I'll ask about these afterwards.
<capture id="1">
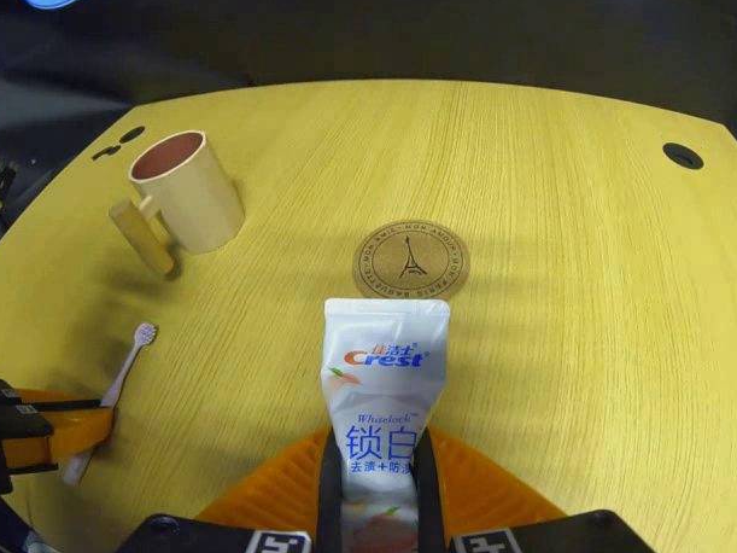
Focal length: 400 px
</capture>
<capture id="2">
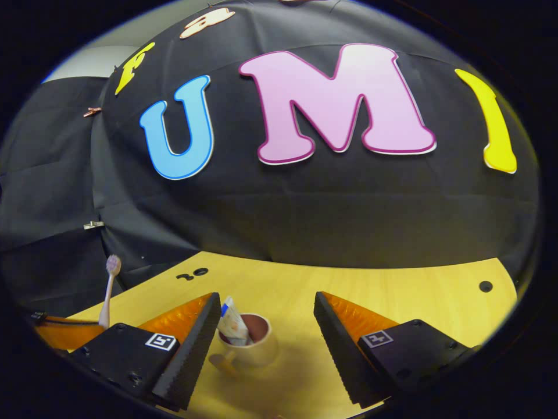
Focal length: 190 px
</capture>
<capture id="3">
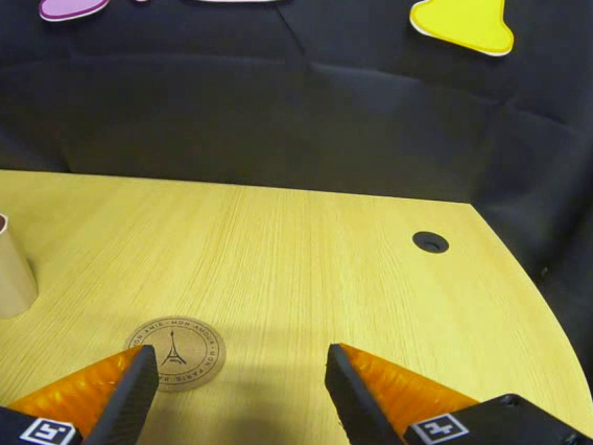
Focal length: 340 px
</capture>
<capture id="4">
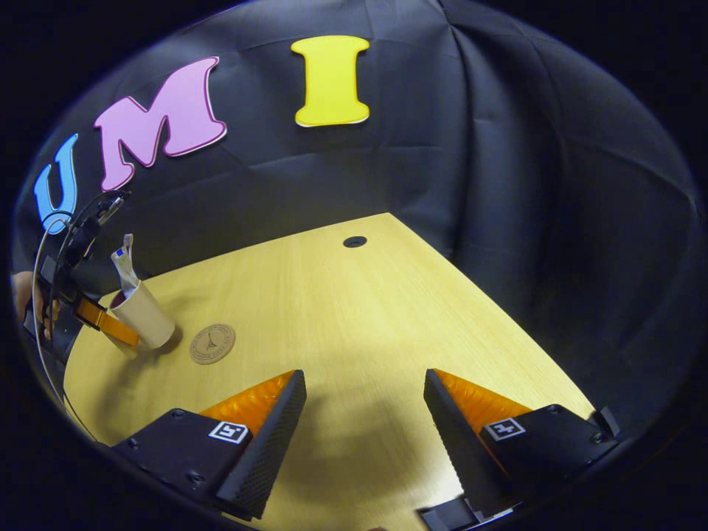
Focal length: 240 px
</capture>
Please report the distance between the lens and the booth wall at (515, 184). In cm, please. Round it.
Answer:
Maybe 43 cm.
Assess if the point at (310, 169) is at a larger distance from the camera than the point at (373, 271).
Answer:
yes
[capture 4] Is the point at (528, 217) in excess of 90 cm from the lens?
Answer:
no
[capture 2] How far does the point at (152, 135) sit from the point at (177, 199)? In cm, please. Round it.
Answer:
Approximately 26 cm.
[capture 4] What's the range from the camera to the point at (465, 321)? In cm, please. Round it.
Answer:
It's 29 cm away.
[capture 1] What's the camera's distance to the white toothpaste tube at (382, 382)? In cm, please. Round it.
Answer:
The depth is 13 cm.
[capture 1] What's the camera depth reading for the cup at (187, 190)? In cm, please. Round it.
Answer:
29 cm or so.
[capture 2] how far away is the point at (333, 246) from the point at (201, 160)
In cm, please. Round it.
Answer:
My estimate is 43 cm.
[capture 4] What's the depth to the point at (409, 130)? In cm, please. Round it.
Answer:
Looks like 50 cm.
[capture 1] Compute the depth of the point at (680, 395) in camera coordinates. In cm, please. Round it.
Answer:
The point at (680, 395) sits about 20 cm away.
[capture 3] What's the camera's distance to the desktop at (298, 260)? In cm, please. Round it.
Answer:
Roughly 41 cm from the viewpoint.
